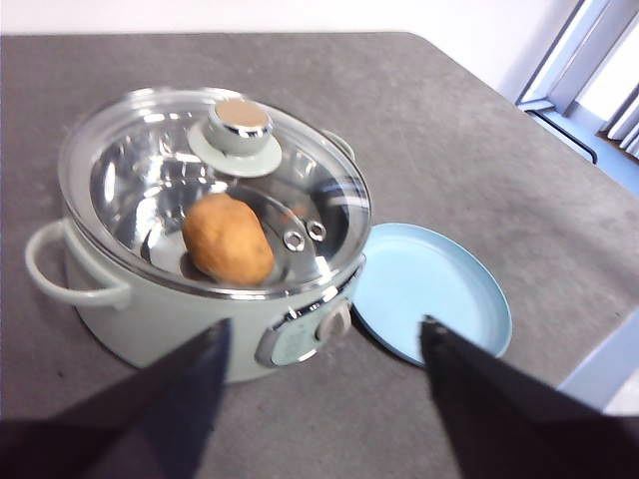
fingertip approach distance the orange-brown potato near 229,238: 0.230 metres
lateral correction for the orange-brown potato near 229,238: Left
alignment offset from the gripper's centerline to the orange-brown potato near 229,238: Left by 0.079 metres and down by 0.055 metres
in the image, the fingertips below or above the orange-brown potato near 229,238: Below
